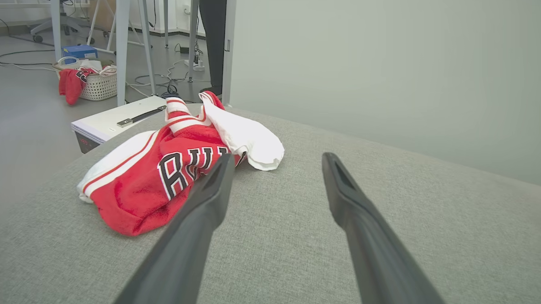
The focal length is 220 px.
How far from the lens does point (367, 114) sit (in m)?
0.667

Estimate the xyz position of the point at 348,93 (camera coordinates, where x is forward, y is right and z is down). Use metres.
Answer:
(0.651, 0.230, -0.174)

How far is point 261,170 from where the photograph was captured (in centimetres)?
31.7

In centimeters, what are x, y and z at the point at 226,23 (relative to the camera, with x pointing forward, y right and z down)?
(64.5, -13.0, -38.2)

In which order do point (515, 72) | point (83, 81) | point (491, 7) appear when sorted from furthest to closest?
point (83, 81) → point (515, 72) → point (491, 7)

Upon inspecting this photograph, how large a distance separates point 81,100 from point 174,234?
4.970ft

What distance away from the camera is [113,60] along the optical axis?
69.04 inches

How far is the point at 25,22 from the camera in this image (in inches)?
77.51

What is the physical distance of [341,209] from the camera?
8.1cm

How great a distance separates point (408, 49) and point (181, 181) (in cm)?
62.0

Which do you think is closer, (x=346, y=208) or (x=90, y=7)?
(x=346, y=208)

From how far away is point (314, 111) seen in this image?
2.335 ft

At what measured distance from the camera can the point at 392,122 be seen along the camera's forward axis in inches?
25.94

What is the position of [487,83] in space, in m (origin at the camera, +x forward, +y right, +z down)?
(0.541, 0.552, -0.173)

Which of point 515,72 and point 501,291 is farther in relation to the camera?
point 515,72

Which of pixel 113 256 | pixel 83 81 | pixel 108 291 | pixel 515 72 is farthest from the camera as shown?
pixel 83 81

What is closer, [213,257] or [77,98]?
[213,257]

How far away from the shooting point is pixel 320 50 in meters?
0.611

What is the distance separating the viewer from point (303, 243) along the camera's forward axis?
235 mm

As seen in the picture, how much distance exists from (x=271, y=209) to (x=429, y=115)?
598 millimetres

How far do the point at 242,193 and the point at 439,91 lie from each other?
0.612 metres

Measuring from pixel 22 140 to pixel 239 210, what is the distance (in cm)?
112.7

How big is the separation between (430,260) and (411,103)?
0.509 meters
